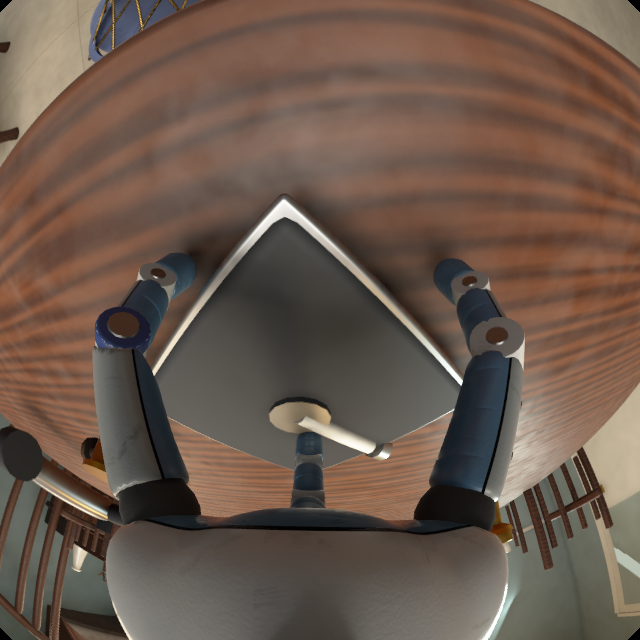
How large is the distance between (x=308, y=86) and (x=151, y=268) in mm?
96

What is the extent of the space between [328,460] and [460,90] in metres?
0.27

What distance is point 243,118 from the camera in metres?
0.09

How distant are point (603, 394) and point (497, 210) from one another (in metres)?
0.47

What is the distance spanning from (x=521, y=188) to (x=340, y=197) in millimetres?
97

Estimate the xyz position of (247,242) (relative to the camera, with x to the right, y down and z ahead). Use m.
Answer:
(-0.028, -0.030, 0.099)

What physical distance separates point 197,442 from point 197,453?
3.5 centimetres

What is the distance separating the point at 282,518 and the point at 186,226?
12.5cm

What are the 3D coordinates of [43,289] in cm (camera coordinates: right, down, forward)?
(-21.1, -2.3, 12.5)

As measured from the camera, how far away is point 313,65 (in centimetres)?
7.1

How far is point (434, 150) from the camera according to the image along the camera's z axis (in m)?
0.09

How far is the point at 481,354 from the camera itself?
2.57 inches

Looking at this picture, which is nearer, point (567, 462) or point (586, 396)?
point (586, 396)

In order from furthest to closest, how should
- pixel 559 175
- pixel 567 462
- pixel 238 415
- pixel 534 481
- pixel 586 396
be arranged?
1. pixel 567 462
2. pixel 534 481
3. pixel 586 396
4. pixel 238 415
5. pixel 559 175

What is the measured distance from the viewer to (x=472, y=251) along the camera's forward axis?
123 millimetres

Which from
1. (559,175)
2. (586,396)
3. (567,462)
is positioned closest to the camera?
(559,175)

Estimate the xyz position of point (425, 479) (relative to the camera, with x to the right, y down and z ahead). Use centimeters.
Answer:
(16.6, 25.1, 34.6)

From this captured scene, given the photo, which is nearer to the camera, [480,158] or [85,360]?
[480,158]

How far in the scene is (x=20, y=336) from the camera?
0.503 ft

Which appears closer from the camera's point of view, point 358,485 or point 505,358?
point 505,358

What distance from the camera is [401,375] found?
0.14 meters

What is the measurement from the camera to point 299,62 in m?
0.07

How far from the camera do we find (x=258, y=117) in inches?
3.34
